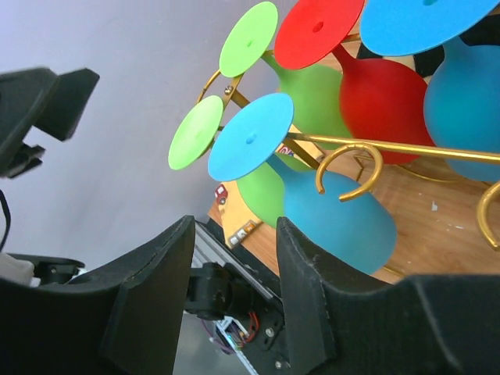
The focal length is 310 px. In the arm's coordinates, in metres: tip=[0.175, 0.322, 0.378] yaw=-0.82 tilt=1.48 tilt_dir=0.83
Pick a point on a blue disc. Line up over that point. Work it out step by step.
Blue disc: at (254, 133)
Where the gripper would land: (444, 320)
Gap right in the picture ≈ -0.006 m
Gap up in the picture ≈ 0.081 m
Picture right, in the arm's axes = (cos(yaw), sin(yaw)) = (cos(-0.82), sin(-0.82)) = (0.682, -0.731)
Picture up, in the arm's axes = (-sin(yaw), cos(yaw)) = (0.731, 0.682)
Move = gap right · picture right + gap up · picture up = -0.006 · (0.682, -0.731) + 0.081 · (0.731, 0.682) = (0.055, 0.060) m
New position = tip + move = (0.175, 0.322) + (0.055, 0.060) = (0.230, 0.382) m
Length of the move = √(0.055² + 0.060²) = 0.081 m
Lined up to begin with (within 0.02 m)? 0.081 ≥ 0.02, so no
